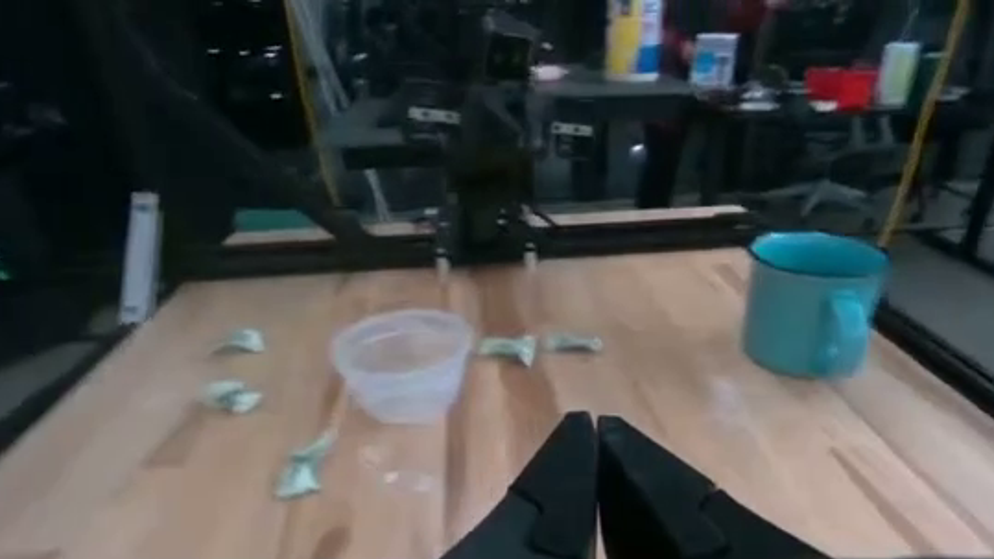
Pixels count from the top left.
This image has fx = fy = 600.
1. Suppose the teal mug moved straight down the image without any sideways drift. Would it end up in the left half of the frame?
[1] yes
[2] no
2
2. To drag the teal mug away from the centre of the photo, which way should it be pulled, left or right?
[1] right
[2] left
1
